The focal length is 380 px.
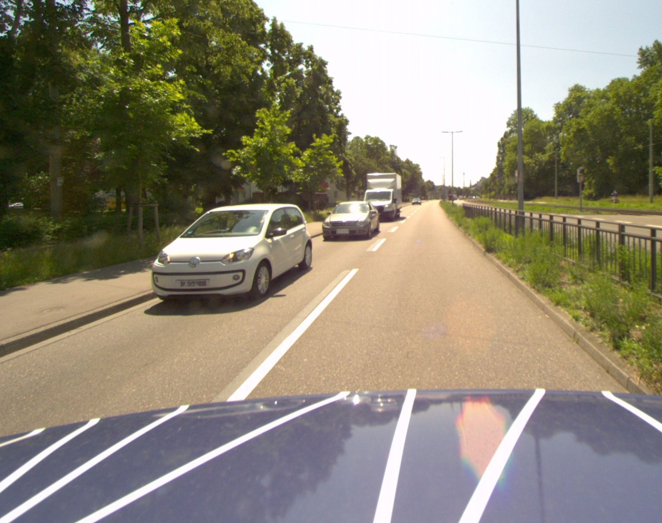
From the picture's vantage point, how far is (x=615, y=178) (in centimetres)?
5345

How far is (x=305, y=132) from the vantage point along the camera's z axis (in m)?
37.2

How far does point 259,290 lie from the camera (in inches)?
251

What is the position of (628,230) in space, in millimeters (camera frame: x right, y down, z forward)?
(13195, -1195, 14555)

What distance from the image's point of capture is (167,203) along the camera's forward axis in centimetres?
1924

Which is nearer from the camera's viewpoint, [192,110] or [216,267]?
[216,267]

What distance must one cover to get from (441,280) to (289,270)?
2.93 meters

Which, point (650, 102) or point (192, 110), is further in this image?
point (650, 102)

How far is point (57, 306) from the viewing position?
23.0 ft

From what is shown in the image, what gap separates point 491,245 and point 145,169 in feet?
31.8

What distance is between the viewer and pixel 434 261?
9355 millimetres

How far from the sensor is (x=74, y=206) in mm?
16635

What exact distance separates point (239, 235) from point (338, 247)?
18.3ft

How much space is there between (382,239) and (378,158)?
2219 inches

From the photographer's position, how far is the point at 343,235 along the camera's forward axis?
46.0 ft

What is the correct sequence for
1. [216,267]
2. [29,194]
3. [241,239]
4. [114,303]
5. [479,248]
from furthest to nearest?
[29,194], [479,248], [241,239], [114,303], [216,267]

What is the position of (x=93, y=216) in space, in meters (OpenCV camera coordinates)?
(-8.38, -1.80, 15.98)

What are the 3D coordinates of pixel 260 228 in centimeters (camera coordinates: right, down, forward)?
(-126, -66, 771)

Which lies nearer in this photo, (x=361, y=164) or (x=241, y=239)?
(x=241, y=239)

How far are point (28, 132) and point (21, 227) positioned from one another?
2.84 metres

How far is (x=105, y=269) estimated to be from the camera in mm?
9715

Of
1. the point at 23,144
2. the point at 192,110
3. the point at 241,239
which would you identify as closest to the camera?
the point at 241,239

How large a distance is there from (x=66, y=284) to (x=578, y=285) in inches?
362
